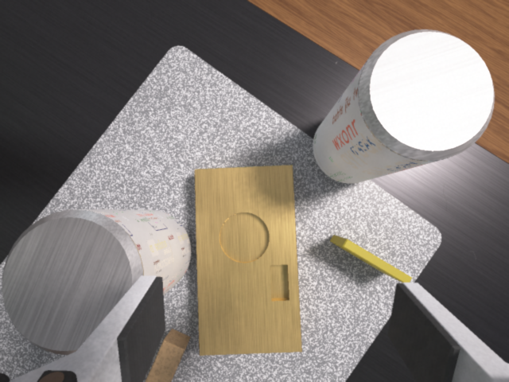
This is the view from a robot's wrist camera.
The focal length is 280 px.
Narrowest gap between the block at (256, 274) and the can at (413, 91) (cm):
2.4
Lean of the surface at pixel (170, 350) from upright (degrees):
89
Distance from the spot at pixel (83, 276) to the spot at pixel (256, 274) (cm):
12.5
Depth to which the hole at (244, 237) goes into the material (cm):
0.4
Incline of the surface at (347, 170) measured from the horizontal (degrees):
90
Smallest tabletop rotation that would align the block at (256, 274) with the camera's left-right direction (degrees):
88
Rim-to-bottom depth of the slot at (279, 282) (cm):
0.7
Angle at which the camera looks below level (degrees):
86
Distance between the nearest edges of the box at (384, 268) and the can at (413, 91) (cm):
4.7
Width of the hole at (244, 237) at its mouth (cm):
4.1
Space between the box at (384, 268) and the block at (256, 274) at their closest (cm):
3.2
